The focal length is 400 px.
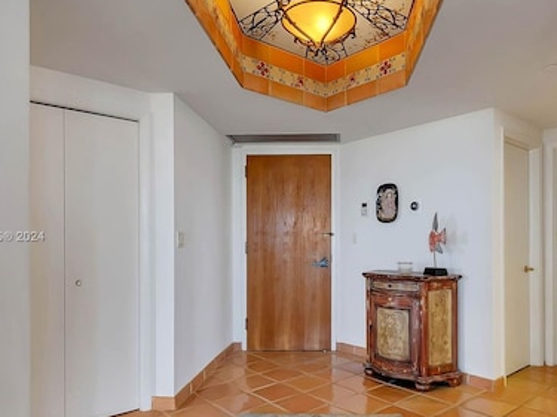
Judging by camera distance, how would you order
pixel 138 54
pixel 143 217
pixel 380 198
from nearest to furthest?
pixel 138 54
pixel 143 217
pixel 380 198

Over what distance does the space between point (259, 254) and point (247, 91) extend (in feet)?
6.24

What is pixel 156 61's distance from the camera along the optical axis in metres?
2.37

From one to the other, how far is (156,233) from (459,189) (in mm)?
2341

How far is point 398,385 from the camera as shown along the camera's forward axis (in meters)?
2.93

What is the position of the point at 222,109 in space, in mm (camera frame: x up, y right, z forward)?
(741, -400, 3154)

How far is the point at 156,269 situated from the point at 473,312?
2411 mm

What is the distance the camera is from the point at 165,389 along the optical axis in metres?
2.73

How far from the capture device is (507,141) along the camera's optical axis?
3.04 metres

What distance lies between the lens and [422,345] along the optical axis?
2819mm

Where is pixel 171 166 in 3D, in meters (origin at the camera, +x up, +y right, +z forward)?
(0.27, -0.71, 2.88)

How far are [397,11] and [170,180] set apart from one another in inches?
70.6

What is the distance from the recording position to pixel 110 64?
2435 mm

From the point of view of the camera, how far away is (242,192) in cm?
423

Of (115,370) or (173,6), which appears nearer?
(173,6)

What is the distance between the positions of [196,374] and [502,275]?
2.53 meters

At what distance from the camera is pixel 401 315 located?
2.96 m

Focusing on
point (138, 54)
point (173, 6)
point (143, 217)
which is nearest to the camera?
point (173, 6)

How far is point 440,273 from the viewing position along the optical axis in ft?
9.80

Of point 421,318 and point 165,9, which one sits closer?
point 165,9

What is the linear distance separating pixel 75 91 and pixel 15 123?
1193 mm

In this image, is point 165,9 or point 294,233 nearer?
point 165,9

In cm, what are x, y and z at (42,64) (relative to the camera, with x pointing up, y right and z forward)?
(78, -128, 246)
